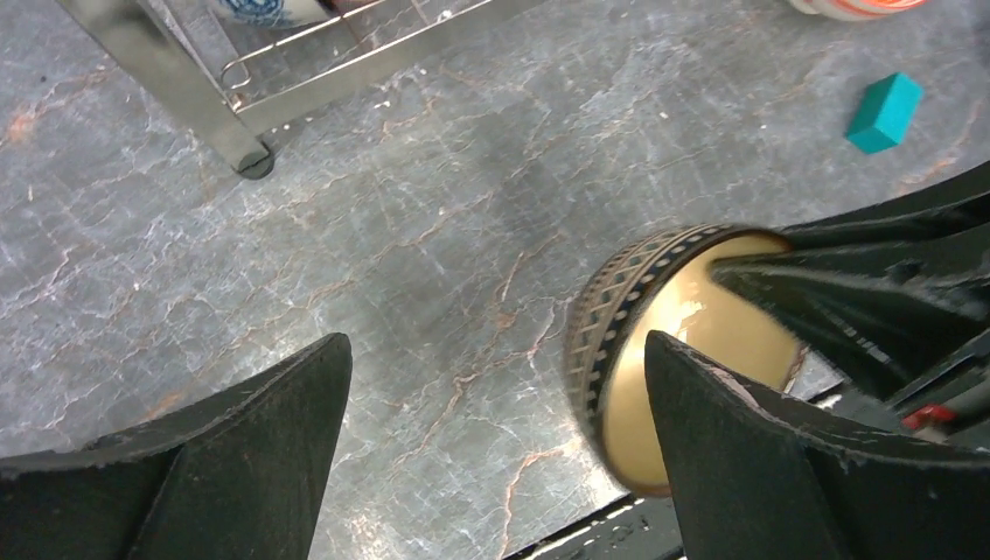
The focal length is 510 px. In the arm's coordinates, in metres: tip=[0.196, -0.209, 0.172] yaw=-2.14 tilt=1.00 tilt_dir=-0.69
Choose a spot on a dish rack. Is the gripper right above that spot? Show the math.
Dish rack: pixel (238, 76)
Going straight down, the gripper lands at: (447, 341)
Offset right in the picture ~ -0.124 m
Offset up in the picture ~ 0.155 m
Picture right, in the arm's axes = (cos(yaw), sin(yaw)) = (cos(-2.14), sin(-2.14)) = (-0.539, -0.842)
Picture up, in the arm's axes = (-sin(yaw), cos(yaw)) = (0.842, -0.539)
Move = offset right * picture right + offset up * picture up = -0.124 * (-0.539, -0.842) + 0.155 * (0.842, -0.539) = (0.197, 0.021) m
Target = tip + move = (0.196, -0.209) + (0.197, 0.021) = (0.393, -0.188) m
Length of the move = sqrt(0.197**2 + 0.021**2) = 0.198 m
Lined up (within 0.02 m)? 0.198 >= 0.02, so no
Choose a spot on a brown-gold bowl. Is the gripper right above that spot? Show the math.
Brown-gold bowl: pixel (650, 292)
Going straight down, the gripper lands at: (447, 341)
Offset right in the picture ~ 0.052 m
Offset up in the picture ~ 0.017 m
Picture right, in the arm's axes = (cos(yaw), sin(yaw)) = (cos(-2.14), sin(-2.14)) = (-0.539, -0.842)
Picture up, in the arm's axes = (-sin(yaw), cos(yaw)) = (0.842, -0.539)
Move = offset right * picture right + offset up * picture up = 0.052 * (-0.539, -0.842) + 0.017 * (0.842, -0.539) = (-0.014, -0.053) m
Target = tip + move = (0.196, -0.209) + (-0.014, -0.053) = (0.182, -0.262) m
Length of the move = sqrt((-0.014)**2 + (-0.053)**2) = 0.055 m
Lined up (within 0.02 m)? 0.055 >= 0.02, so no
